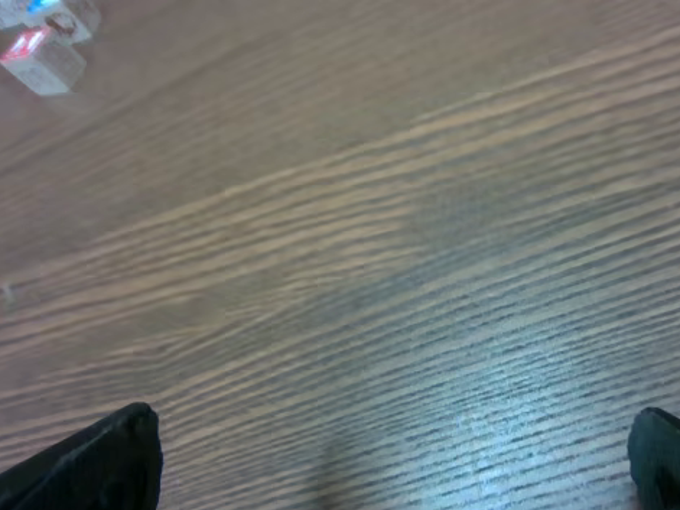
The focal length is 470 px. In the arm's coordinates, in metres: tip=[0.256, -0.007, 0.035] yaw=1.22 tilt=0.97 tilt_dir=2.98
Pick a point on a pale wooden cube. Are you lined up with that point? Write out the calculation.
Pale wooden cube: pixel (42, 59)
Where the gripper would land if lowered vertically: (449, 458)
Error right in the image ≈ -0.257 m
Error up in the image ≈ 0.243 m
Image right, in the arm's axes = (cos(yaw), sin(yaw)) = (cos(1.22), sin(1.22)) = (0.344, 0.939)
Image up, in the arm's axes = (-sin(yaw), cos(yaw)) = (-0.939, 0.344)
Move = error right * image right + error up * image up = -0.257 * (0.344, 0.939) + 0.243 * (-0.939, 0.344) = (-0.317, -0.158) m
Target = tip + move = (0.256, -0.007) + (-0.317, -0.158) = (-0.061, -0.165) m
Distance to move = sqrt((-0.317)^2 + (-0.158)^2) = 0.354 m
Lined up (within 0.02 m)? 0.354 >= 0.02, so no
